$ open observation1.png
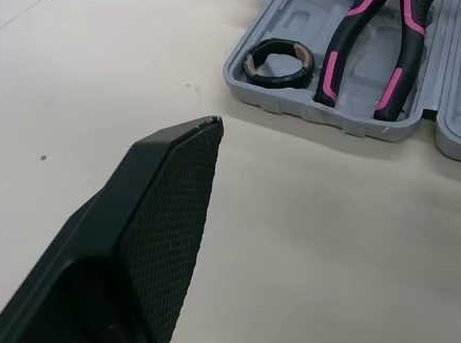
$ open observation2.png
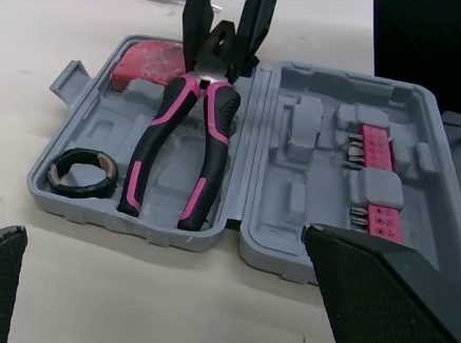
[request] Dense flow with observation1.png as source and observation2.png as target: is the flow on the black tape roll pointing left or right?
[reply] left
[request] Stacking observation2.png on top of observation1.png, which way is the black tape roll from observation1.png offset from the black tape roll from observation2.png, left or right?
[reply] right
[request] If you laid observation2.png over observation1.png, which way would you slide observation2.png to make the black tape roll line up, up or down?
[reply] up
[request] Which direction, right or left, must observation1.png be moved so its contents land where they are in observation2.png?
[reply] left
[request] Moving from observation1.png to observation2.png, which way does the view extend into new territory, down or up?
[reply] up
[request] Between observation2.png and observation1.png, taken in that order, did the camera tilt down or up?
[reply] down
